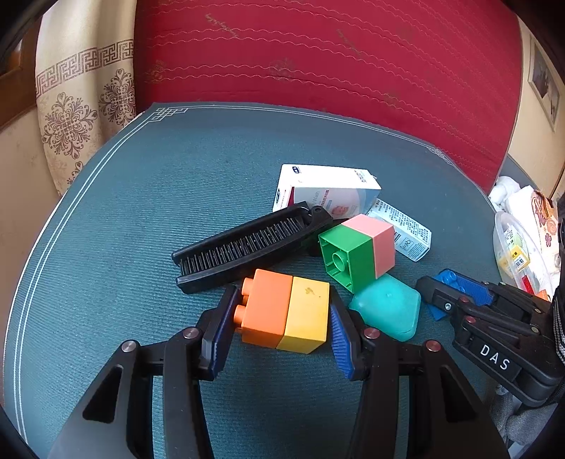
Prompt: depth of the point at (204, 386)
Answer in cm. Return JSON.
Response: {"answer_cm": 8.7}

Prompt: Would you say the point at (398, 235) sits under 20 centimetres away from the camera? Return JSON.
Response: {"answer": true}

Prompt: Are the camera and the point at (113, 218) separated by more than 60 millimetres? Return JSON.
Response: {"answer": true}

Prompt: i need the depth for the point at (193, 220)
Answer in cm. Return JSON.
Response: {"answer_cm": 15.9}

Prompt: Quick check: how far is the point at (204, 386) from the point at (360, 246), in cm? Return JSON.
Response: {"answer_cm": 11.1}

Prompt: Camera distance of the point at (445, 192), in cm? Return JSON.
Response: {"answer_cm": 27.7}

